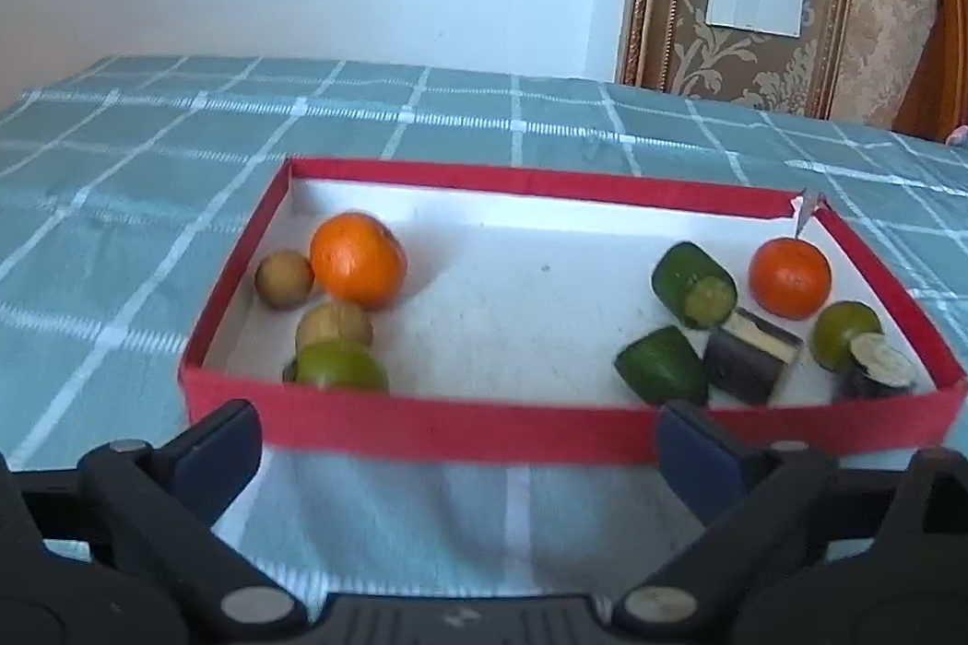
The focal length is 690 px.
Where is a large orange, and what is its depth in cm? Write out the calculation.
Location: (358, 259)
Endpoints: (311, 242), (405, 275)
Size in pixels = √((405 - 311)² + (275 - 242)²) = 100 px
Physical size ≈ 4.2 cm
Distance from the camera = focal length · physical size / size in pixels = 690 · 4.2 / 100 = 29.0 cm
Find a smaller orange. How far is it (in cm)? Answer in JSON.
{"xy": [788, 271], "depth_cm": 31.0}
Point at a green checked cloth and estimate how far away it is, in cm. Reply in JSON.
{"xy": [15, 296], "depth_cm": 28.5}
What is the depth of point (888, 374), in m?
0.233
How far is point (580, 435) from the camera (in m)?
0.216
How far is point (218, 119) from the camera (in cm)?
51.7
